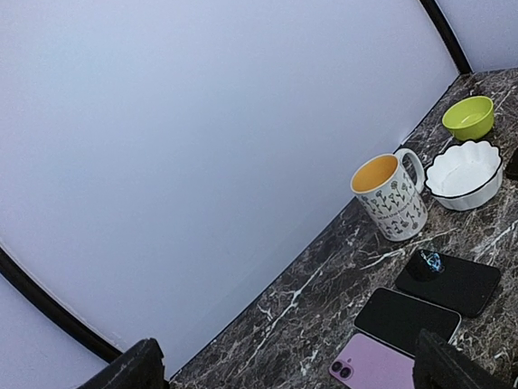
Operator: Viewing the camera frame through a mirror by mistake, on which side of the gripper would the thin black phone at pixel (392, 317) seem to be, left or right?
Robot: left
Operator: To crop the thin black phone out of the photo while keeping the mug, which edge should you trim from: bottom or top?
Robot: bottom
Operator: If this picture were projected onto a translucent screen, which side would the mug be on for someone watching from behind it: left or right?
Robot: left
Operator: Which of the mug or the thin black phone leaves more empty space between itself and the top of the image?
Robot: the thin black phone
